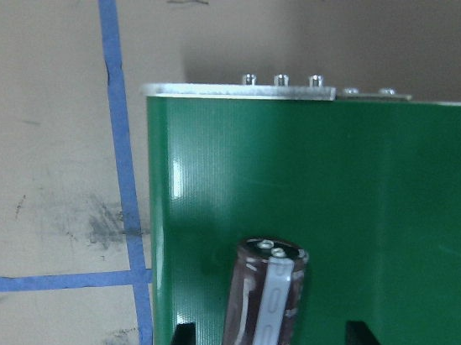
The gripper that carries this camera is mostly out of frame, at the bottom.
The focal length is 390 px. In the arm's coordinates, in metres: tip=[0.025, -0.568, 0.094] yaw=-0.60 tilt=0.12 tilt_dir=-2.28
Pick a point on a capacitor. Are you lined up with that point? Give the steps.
Capacitor: pixel (265, 290)
Where the gripper would land: (268, 334)
Gap right in the picture ≈ -0.001 m
Gap up in the picture ≈ 0.021 m
Picture right, in the arm's axes = (cos(yaw), sin(yaw)) = (cos(-0.60), sin(-0.60)) = (0.825, -0.565)
Picture up, in the arm's axes = (-sin(yaw), cos(yaw)) = (0.565, 0.825)
Move = gap right × picture right + gap up × picture up = -0.001 × (0.825, -0.565) + 0.021 × (0.565, 0.825) = (0.011, 0.018) m
Target = tip + move = (0.025, -0.568) + (0.011, 0.018) = (0.036, -0.550) m
Distance to move = √(0.011² + 0.018²) = 0.021 m
Lined up (within 0.02 m)? 0.021 ≥ 0.02, so no
